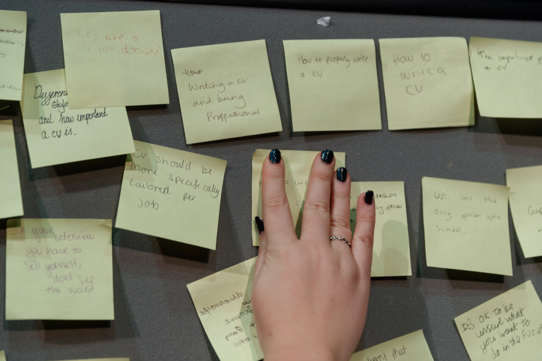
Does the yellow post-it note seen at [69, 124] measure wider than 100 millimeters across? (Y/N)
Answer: N
